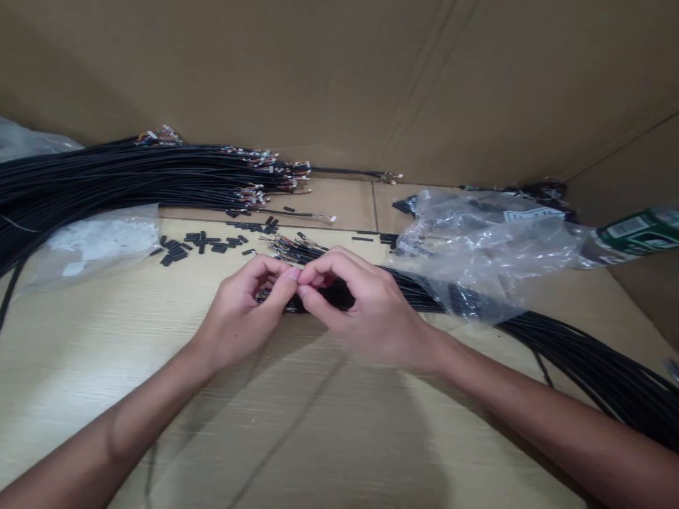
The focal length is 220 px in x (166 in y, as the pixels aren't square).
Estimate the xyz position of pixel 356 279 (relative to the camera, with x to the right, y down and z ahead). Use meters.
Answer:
(0.012, 0.027, 0.185)

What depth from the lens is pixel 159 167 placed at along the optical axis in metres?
0.307

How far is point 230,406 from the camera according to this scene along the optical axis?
0.219m

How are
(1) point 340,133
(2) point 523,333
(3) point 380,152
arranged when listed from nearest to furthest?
(2) point 523,333 < (1) point 340,133 < (3) point 380,152

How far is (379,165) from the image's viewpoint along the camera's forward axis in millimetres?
442

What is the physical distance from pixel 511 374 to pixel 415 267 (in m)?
0.187

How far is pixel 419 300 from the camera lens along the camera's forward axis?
323 millimetres

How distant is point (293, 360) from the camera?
255 mm

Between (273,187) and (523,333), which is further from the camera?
(273,187)

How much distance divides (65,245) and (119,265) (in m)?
0.116

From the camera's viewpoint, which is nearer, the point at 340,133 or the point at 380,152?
the point at 340,133

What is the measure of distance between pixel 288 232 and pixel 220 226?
4.60 inches

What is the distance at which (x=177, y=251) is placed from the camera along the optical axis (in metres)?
0.309

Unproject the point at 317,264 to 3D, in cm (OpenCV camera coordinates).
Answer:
(-2.1, 1.2, 20.3)

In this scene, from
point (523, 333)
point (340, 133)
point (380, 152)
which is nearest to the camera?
point (523, 333)

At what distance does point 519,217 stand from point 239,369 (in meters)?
0.418

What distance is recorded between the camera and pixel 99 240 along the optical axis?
0.292 meters

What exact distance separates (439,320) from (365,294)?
19.0cm

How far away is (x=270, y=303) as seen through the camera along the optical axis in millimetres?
189

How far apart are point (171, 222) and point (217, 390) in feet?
1.100

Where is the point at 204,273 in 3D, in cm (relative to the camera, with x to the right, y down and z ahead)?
(-19.8, 3.7, 29.8)

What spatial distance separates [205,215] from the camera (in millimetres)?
354
